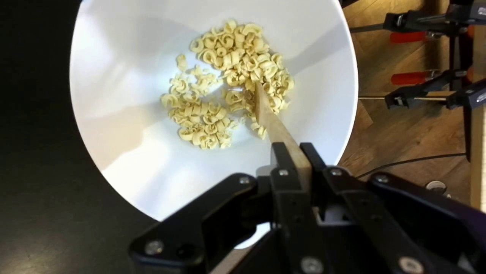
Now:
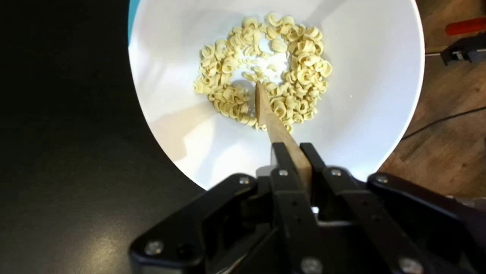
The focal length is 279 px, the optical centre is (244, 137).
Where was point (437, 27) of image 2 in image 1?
[388, 80]
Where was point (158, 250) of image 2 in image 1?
on the gripper
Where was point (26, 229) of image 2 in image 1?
out of view
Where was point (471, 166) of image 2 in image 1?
hidden
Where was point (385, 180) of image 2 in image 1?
on the gripper
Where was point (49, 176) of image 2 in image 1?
out of view
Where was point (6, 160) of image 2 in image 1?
out of view
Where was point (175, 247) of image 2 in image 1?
on the gripper
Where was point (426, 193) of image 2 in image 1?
on the gripper
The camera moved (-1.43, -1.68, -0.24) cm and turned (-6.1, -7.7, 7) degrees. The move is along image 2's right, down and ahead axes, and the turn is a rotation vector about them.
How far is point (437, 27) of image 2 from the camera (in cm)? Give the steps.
Same point in image 1: (388, 80)
Lens distortion: small
Without the rotation = (388, 80) rotated by (6.1, 7.7, -7) degrees = (434, 20)
Shift in y = 20 − 27 = -7 px, too small to triangulate
Depth ≈ 122.3 cm
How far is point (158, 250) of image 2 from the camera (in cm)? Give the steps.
Same point in image 1: it moves with the camera, so can't triangulate
Depth ≈ 8.3 cm
